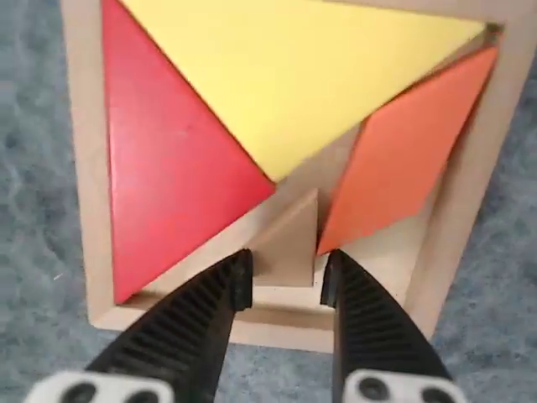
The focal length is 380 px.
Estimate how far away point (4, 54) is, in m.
0.109
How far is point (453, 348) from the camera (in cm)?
14.7
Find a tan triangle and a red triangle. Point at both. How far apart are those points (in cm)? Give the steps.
Tan triangle: at (290, 239), depth ≈ 12.3 cm
Red triangle: at (169, 169), depth ≈ 11.1 cm
Offset in the image plane ≈ 4.2 cm
Depth offset = 12.3 - 11.1 = 1.2 cm
Total distance = √(offset in the image plane² + depth offset²) = √(4.2² + 1.2²) = 4.4 cm
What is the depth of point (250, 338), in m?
0.135
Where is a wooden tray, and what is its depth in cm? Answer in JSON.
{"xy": [93, 169], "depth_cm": 11.2}
